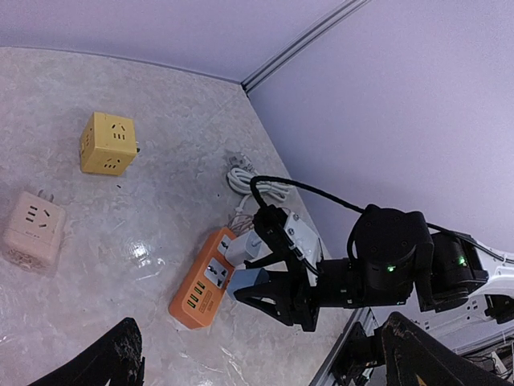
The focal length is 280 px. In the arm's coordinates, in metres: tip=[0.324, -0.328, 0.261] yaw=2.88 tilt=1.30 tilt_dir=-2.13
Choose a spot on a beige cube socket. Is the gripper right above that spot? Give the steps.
Beige cube socket: at (33, 236)
Going straight down, the gripper lands at: (88, 354)
Error right in the image ≈ -0.092 m
Error up in the image ≈ 0.078 m
Image right, in the arm's axes = (cos(yaw), sin(yaw)) = (cos(2.88), sin(2.88)) = (-0.966, 0.259)
Image up, in the arm's axes = (-sin(yaw), cos(yaw)) = (-0.259, -0.966)
Move = error right * image right + error up * image up = -0.092 * (-0.966, 0.259) + 0.078 * (-0.259, -0.966) = (0.069, -0.099) m
New position = tip + move = (0.324, -0.328) + (0.069, -0.099) = (0.393, -0.427) m
Length of the move = sqrt(0.069^2 + (-0.099)^2) = 0.121 m
Lined up (within 0.02 m)? 0.121 >= 0.02, so no
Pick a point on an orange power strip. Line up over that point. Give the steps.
Orange power strip: at (197, 301)
Going straight down, the gripper lands at: (88, 354)
Error right in the image ≈ 0.114 m
Error up in the image ≈ 0.094 m
Image right, in the arm's axes = (cos(yaw), sin(yaw)) = (cos(2.88), sin(2.88)) = (-0.966, 0.259)
Image up, in the arm's axes = (-sin(yaw), cos(yaw)) = (-0.259, -0.966)
Move = error right * image right + error up * image up = 0.114 * (-0.966, 0.259) + 0.094 * (-0.259, -0.966) = (-0.134, -0.061) m
New position = tip + move = (0.324, -0.328) + (-0.134, -0.061) = (0.190, -0.389) m
Length of the move = sqrt((-0.134)^2 + (-0.061)^2) = 0.147 m
Already lined up (within 0.02 m)? 0.147 >= 0.02, so no
